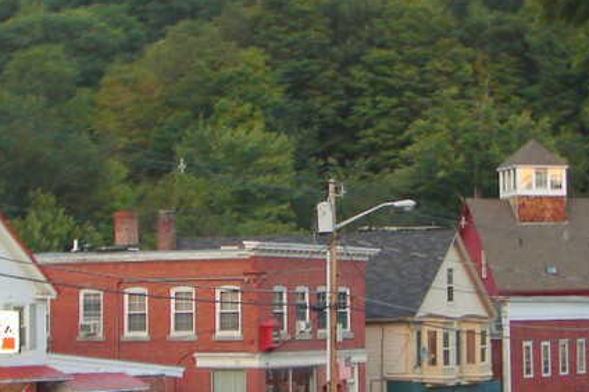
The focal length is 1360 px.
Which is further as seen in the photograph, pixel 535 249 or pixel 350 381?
pixel 535 249

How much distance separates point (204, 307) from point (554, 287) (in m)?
23.8

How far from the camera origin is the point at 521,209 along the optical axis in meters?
68.8

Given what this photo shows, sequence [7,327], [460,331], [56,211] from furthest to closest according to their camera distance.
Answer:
[56,211] > [460,331] > [7,327]

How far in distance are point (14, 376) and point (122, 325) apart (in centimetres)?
1020

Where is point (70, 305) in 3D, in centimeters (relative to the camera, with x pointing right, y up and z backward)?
(-846, -412, -5076)

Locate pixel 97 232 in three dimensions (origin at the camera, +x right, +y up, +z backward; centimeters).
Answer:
(-1070, -201, -7336)

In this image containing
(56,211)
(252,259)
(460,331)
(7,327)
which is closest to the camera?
(7,327)

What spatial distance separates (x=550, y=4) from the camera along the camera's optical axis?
46.9ft

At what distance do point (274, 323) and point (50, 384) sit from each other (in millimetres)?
9287

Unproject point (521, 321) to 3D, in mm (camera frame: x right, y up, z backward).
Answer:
(10656, -5918, -65002)

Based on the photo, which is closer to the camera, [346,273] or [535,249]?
[346,273]

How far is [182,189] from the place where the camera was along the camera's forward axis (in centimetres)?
7954

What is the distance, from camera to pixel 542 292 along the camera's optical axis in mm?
65795

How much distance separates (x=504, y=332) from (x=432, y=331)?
25.2 ft

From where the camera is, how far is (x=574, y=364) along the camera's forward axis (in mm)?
68057

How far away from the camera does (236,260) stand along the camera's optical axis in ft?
159

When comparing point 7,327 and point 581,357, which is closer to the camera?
point 7,327

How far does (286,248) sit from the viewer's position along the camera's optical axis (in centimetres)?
4953

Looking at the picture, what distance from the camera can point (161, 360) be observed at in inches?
1939

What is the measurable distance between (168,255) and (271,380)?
5.84 metres

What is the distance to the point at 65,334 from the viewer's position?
50.9 meters

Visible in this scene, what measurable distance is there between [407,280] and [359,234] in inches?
324
